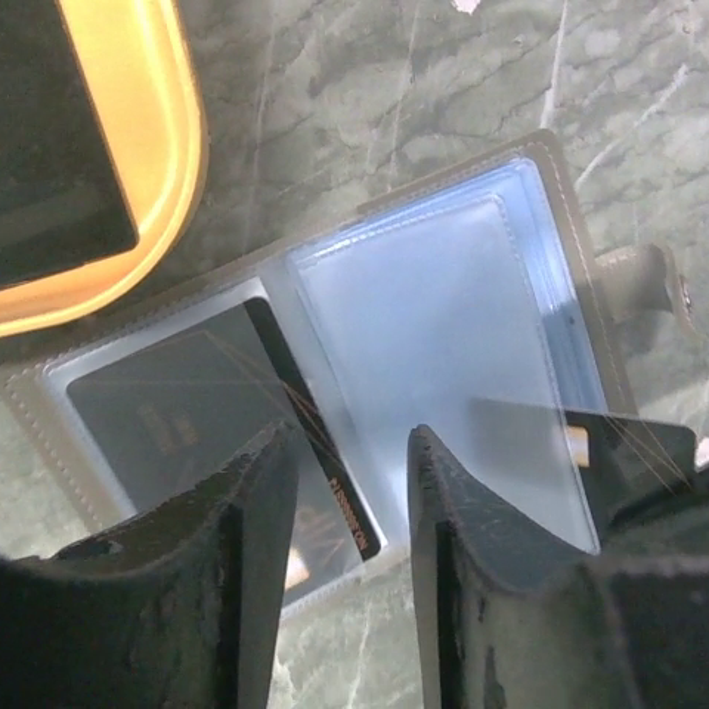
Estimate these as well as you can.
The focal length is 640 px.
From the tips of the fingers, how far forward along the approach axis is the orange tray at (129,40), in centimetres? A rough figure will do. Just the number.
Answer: 7
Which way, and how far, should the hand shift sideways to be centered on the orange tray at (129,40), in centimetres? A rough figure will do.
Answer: left by 5
